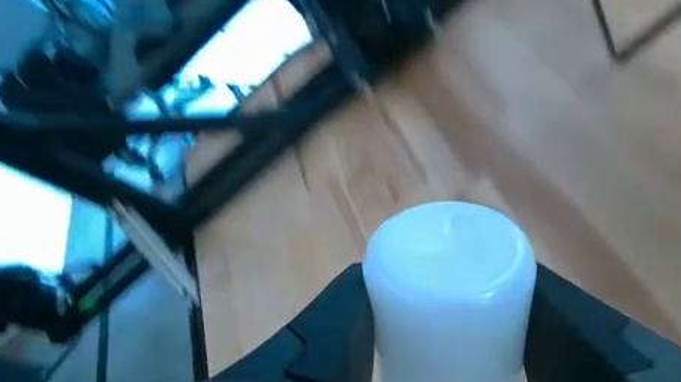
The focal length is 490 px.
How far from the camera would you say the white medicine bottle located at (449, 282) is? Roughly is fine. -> About 3 in.
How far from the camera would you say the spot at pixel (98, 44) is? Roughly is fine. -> About 87 in.
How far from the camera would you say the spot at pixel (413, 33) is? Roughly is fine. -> About 22 in.
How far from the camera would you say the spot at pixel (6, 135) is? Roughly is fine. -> About 21 in.
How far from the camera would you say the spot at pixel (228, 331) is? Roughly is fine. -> About 21 in.
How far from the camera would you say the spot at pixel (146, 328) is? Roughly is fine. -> About 26 in.
